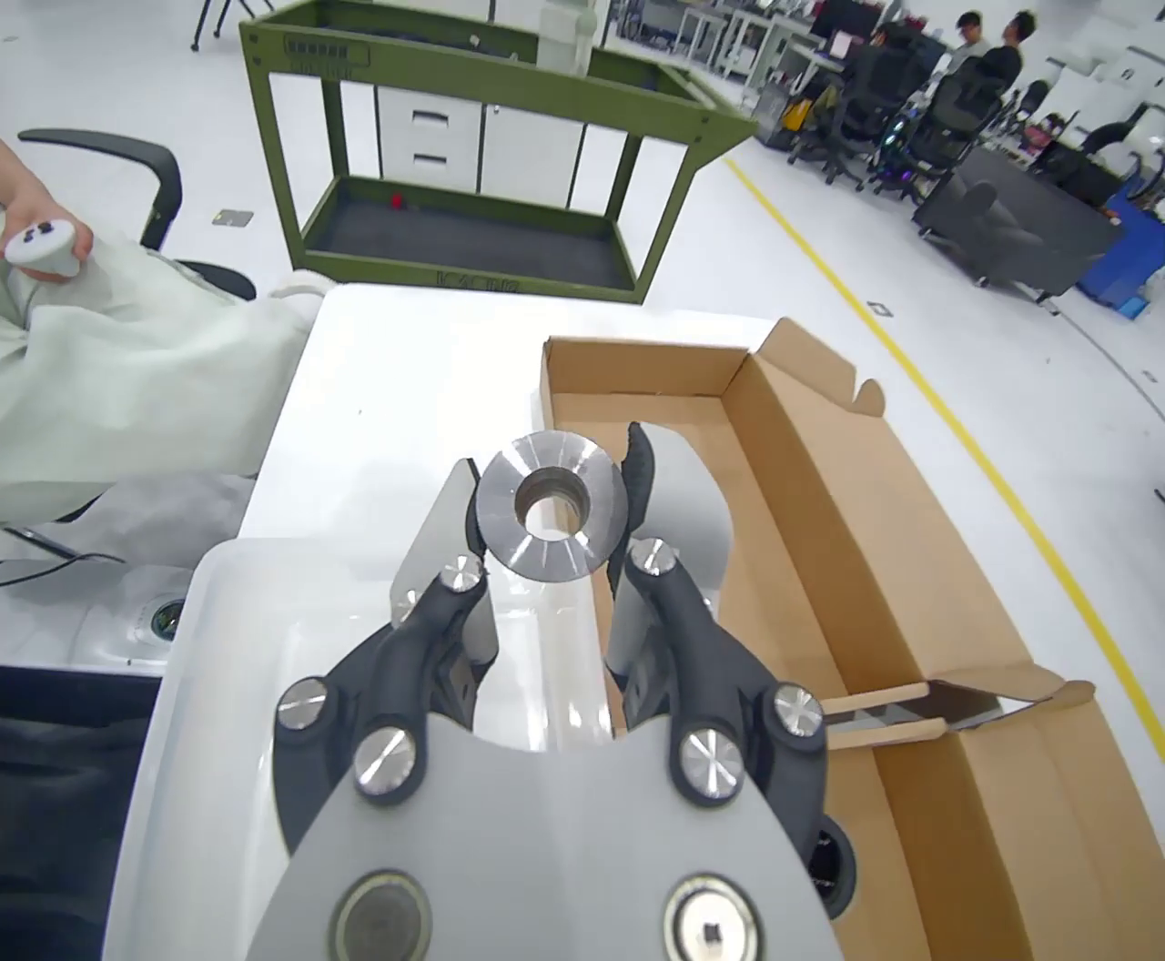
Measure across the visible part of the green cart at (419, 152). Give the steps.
Physical size ≈ 64.7 cm
Edge pixels: (258, 123), (683, 201)
Apparent size = √((683 − 258)² + (201 − 123)²) = 432 px
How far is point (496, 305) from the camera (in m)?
0.521
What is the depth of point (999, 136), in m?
2.748
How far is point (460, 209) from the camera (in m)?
1.003
